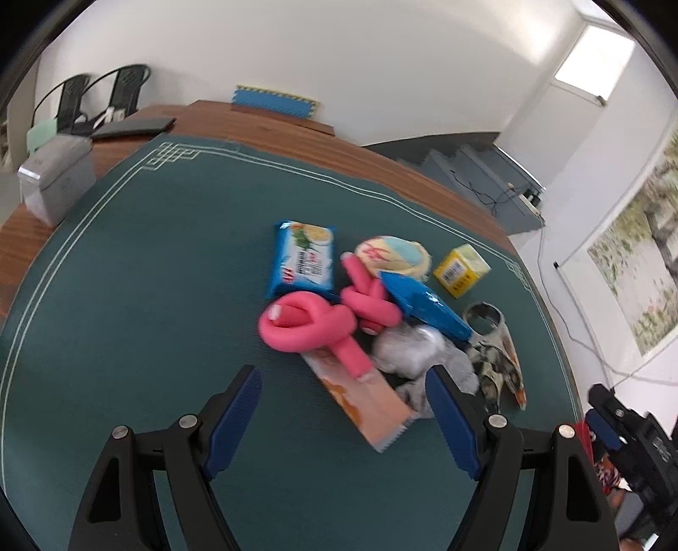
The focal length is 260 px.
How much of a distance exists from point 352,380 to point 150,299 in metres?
0.153

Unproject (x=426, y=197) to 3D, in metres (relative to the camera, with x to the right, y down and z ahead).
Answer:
(0.165, -0.198, 0.465)

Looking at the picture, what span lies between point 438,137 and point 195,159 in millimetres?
1950

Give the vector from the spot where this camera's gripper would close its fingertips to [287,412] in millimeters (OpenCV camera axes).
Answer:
(-35, 37, 20)

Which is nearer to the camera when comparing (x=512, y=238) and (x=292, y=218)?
(x=292, y=218)

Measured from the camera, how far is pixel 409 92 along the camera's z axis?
1.334 m

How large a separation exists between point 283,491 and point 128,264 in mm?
199

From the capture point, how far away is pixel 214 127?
1.104 feet

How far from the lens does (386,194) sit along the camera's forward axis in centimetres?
38.5

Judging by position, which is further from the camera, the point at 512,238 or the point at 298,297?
the point at 512,238

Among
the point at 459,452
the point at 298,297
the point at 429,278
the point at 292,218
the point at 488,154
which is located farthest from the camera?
the point at 488,154

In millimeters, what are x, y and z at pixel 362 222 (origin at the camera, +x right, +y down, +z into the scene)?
(24, -93, 309)

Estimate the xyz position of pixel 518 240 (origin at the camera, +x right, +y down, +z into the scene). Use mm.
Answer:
(1061, -352, 1290)

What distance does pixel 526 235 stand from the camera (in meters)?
1.251

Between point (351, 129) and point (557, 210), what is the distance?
1.475 meters

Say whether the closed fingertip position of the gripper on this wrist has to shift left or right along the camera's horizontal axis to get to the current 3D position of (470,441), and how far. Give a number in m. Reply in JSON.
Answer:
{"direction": "right", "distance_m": 0.039}

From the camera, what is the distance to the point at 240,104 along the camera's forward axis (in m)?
1.268

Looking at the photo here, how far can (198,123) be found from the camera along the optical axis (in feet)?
1.086

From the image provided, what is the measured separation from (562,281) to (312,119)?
186.3 centimetres

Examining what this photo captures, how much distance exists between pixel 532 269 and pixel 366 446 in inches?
62.07

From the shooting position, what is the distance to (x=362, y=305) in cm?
17.9

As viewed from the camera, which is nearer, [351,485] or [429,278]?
[351,485]

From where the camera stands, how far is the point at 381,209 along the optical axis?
351 mm

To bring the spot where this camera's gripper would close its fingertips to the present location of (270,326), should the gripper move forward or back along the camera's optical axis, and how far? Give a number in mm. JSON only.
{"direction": "forward", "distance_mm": 30}

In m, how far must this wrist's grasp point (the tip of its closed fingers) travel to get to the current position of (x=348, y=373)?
0.030

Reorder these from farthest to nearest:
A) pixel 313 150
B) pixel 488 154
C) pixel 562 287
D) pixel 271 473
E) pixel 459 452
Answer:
pixel 488 154, pixel 562 287, pixel 313 150, pixel 271 473, pixel 459 452

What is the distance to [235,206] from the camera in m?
0.240
